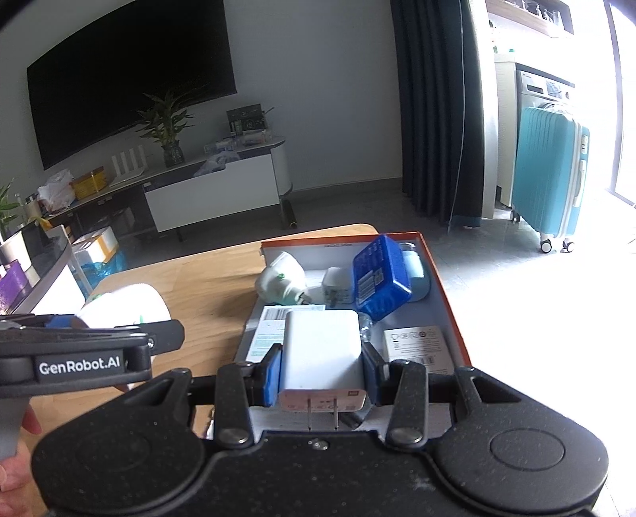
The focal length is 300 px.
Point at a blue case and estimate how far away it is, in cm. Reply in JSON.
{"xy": [381, 277], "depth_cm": 30.5}
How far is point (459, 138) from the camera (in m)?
0.994
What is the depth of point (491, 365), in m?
0.669
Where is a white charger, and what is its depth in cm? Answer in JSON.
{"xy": [321, 368], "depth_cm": 11.7}
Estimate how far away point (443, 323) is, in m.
0.276
